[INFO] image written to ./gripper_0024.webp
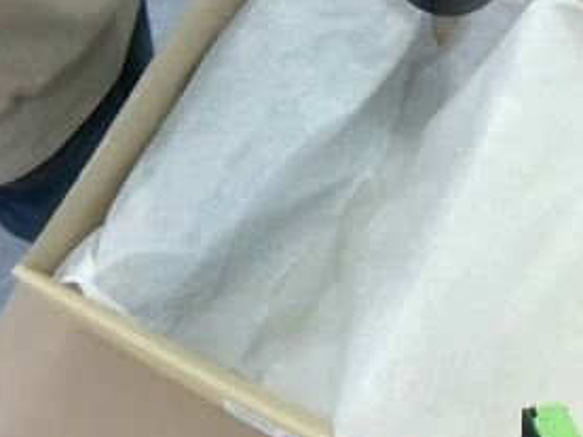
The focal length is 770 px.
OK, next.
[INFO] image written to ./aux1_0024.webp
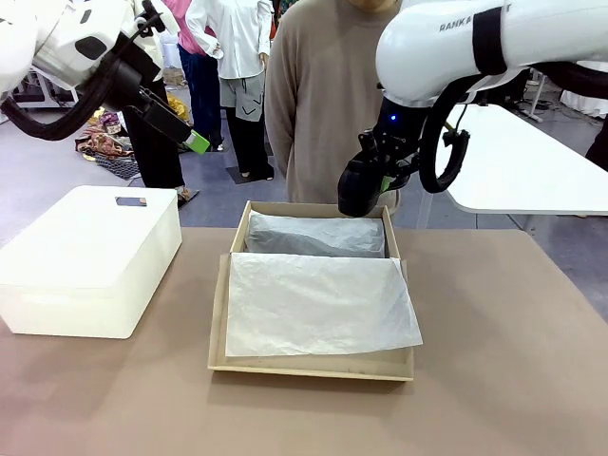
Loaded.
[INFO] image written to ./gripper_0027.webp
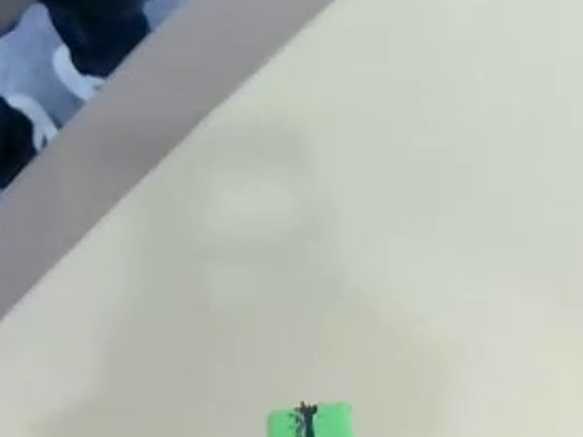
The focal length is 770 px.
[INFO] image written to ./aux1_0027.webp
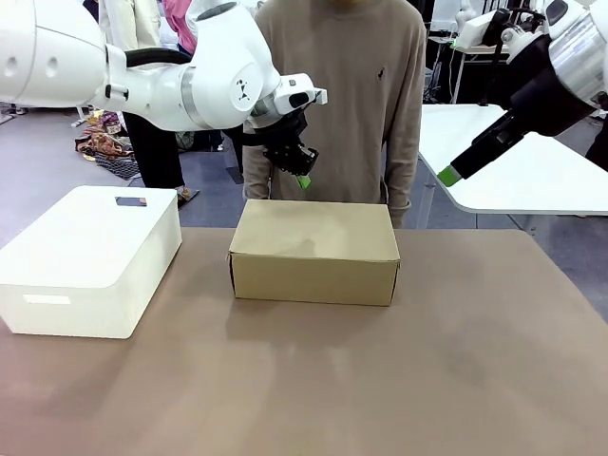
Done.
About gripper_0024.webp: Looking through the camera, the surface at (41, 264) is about 46 centimetres away.
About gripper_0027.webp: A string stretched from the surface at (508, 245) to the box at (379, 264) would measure 5 centimetres.
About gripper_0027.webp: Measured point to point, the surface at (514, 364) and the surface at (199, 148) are 13 centimetres apart.
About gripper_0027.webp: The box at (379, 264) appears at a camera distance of 25 centimetres.
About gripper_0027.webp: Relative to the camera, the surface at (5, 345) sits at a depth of 24 centimetres.
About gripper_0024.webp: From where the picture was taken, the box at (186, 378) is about 41 centimetres away.
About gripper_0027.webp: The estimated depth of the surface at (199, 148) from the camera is 25 centimetres.
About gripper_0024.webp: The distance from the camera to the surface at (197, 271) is 47 centimetres.
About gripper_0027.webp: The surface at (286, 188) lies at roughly 25 centimetres from the camera.
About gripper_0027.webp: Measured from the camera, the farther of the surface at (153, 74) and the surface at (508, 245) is the surface at (153, 74).
